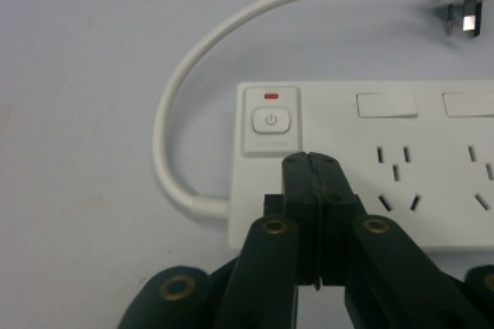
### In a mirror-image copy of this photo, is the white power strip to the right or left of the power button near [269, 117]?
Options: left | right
left

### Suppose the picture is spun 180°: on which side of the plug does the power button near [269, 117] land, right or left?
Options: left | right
right

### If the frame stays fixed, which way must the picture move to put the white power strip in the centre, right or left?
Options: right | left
left

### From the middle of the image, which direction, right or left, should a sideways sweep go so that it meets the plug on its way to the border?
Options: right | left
right

